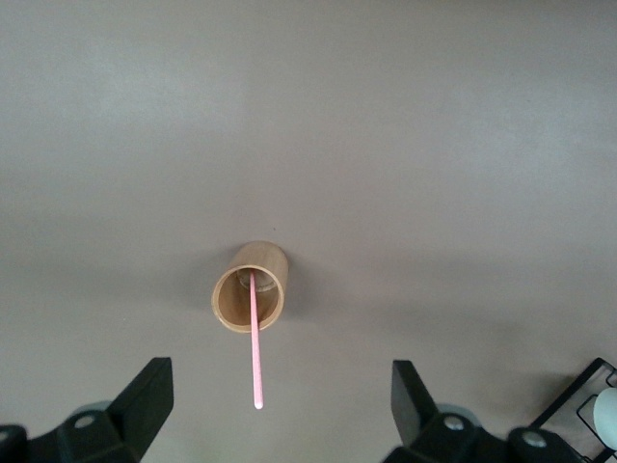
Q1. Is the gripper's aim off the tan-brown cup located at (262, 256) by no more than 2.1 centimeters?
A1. No.

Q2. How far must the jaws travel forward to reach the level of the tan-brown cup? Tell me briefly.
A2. The tan-brown cup: 30.1 centimeters.

